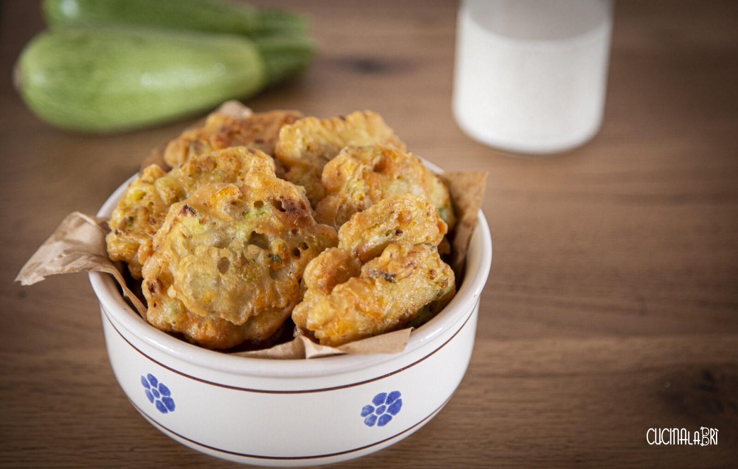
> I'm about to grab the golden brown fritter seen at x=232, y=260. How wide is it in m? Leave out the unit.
0.069
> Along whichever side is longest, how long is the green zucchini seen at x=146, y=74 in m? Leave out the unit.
0.162
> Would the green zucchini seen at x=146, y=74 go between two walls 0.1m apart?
Yes.
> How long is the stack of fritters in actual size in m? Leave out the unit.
0.122
